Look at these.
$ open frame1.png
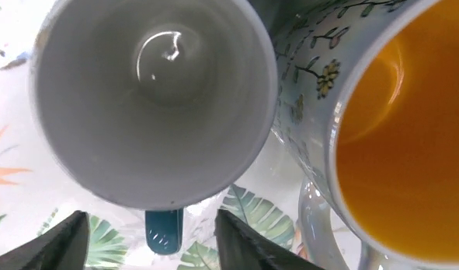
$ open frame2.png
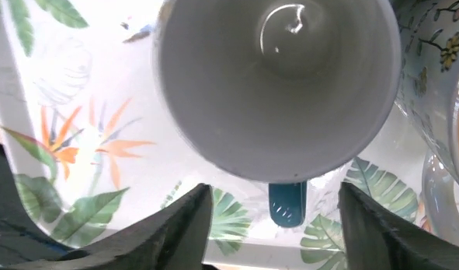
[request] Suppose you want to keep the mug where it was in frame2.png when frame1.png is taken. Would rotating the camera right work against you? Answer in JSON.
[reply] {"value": "yes"}
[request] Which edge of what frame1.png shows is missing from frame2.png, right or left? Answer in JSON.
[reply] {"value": "right"}
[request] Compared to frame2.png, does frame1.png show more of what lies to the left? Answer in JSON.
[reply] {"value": "no"}
